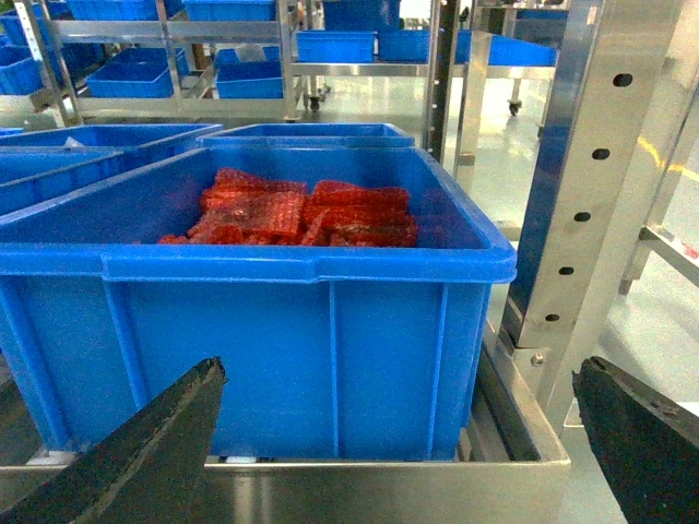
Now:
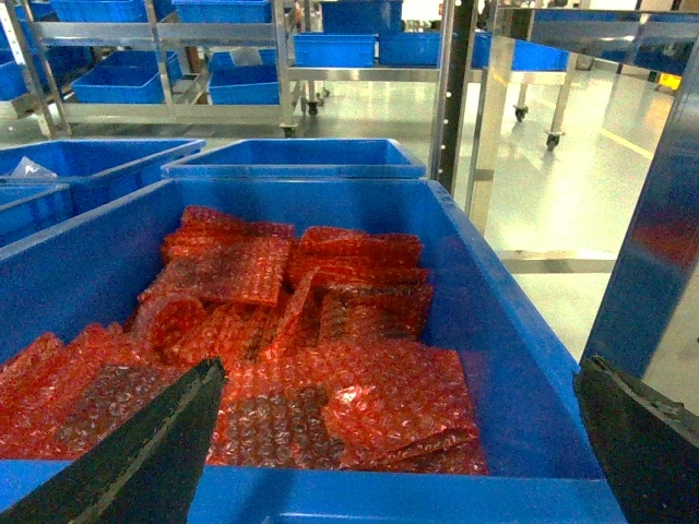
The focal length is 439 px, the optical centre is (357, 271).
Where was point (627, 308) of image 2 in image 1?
[537, 206]
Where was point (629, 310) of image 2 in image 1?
[538, 207]
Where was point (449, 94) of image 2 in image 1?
[437, 81]
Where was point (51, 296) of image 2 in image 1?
[134, 218]
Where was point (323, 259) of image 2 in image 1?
[331, 206]
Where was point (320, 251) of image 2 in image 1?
[328, 200]
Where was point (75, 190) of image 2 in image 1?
[127, 156]
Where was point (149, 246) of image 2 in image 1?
[189, 198]
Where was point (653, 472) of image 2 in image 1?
on the gripper
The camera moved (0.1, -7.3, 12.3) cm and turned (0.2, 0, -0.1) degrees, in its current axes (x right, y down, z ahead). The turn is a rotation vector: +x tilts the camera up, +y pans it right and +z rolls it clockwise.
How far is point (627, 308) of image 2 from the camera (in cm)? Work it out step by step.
Match in image 1: (537, 206)
Lens distortion: small
Without the rotation = (537, 206) rotated by (-0.2, 0, 0.1) degrees = (537, 208)
Shift in y = 208 - 308 = -100 px
Pixels from centre = 208 - 271 = -63 px
Depth = (focal length * move down - pixels from centre * move ahead) / shift = (439 * (-7.3) - (-63) * 12.3) / (-100) = (-3204.7 - (-774.9)) / (-100) = -2429.8 / (-100) = 24.3 cm
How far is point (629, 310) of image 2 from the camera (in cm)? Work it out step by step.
Match in image 1: (538, 207)
Lens distortion: small
Without the rotation = (538, 207) rotated by (-0.2, 0, 0.1) degrees = (538, 209)
Shift in y = 209 - 310 = -101 px
Pixels from centre = 209 - 271 = -62 px
Depth = (focal length * move down - pixels from centre * move ahead) / shift = (439 * (-7.3) - (-62) * 12.3) / (-101) = (-3204.7 - (-762.6)) / (-101) = -2442.1 / (-101) = 24.2 cm
